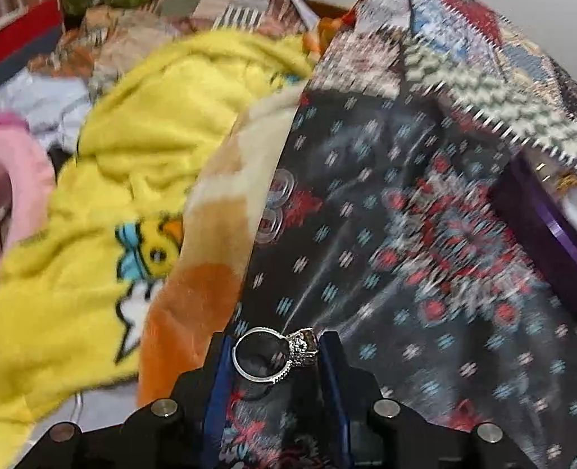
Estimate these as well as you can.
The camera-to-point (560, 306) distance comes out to 13.1 centimetres.
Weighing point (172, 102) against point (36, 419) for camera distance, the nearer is point (36, 419).
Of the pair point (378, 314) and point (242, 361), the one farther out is point (378, 314).
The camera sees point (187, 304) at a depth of 17.9 centimetres.
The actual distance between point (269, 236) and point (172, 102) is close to 16.4 centimetres.
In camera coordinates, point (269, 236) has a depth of 17.7 centimetres.
